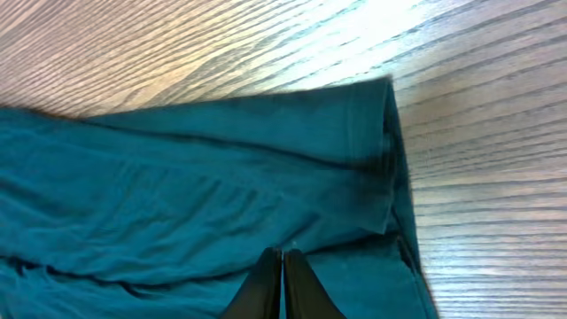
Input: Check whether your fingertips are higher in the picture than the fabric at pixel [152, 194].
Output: no
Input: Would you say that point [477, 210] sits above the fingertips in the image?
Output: yes
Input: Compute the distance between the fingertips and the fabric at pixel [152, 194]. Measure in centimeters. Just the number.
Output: 21.5
